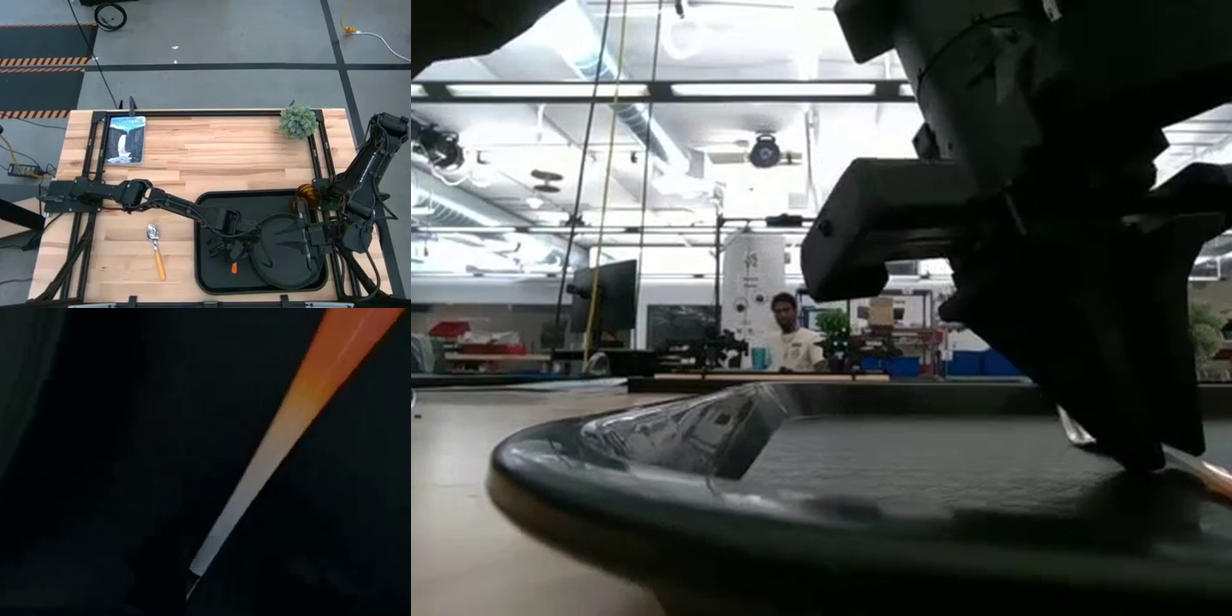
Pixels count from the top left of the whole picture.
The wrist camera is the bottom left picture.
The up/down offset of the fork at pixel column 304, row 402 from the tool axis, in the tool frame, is 1.5 in up.
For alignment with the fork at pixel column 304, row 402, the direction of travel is right.
